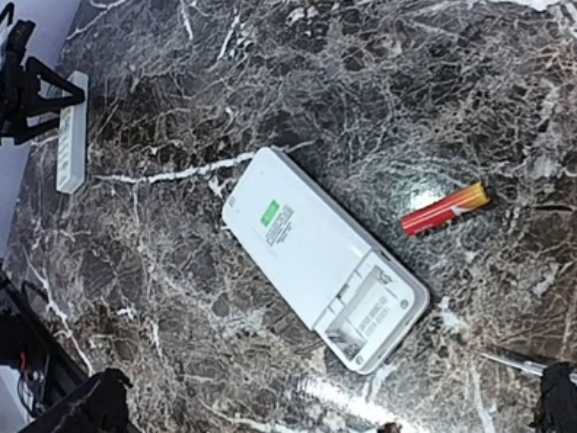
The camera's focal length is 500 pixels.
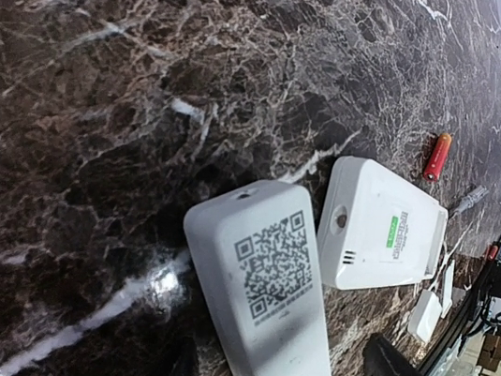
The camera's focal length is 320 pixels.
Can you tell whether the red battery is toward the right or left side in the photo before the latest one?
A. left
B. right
B. right
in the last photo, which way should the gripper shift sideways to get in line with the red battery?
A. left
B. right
B. right
